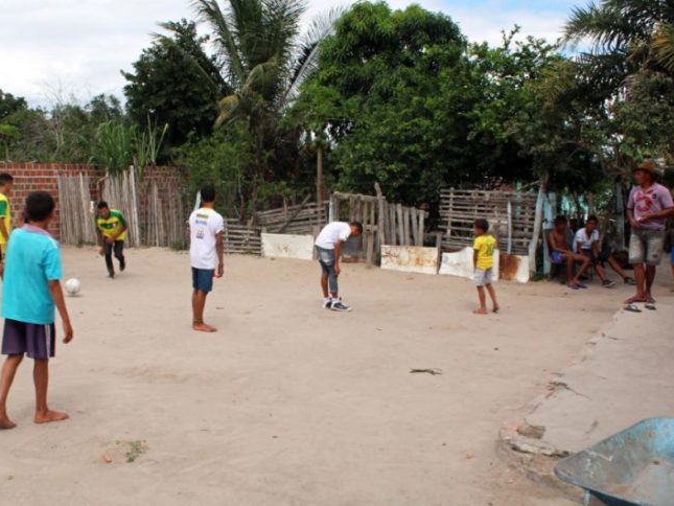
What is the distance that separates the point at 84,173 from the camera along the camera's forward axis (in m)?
19.1

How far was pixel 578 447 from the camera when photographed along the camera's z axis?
4.14 meters

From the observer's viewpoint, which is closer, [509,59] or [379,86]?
[509,59]

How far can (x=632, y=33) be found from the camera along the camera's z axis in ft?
38.6

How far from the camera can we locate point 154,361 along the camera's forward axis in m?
6.82

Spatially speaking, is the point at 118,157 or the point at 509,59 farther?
the point at 118,157

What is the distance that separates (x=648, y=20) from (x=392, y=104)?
636 centimetres

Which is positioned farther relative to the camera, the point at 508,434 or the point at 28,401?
the point at 28,401

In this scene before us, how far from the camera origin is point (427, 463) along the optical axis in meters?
4.33

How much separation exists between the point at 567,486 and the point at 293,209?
12.7 m

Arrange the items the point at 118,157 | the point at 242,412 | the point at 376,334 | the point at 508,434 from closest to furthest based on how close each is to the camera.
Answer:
the point at 508,434
the point at 242,412
the point at 376,334
the point at 118,157

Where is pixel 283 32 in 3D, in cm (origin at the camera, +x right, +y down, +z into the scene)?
(-150, -620, 2055)

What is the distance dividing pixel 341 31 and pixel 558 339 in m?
14.5

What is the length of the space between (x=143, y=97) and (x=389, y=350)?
61.2 feet

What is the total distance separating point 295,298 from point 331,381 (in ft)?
15.7

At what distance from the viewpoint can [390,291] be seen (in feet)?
39.1

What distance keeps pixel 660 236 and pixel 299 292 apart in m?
5.33

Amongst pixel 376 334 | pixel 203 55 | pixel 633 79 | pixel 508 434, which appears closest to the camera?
pixel 508 434

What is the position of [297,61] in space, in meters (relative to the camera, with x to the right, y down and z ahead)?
(-1.15, -5.56, 21.15)

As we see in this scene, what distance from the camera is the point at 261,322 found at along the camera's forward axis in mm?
8905

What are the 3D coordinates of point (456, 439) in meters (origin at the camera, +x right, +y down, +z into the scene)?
(0.77, 1.21, 4.74)

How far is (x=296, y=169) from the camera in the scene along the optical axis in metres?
20.2

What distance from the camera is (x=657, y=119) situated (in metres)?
10.0
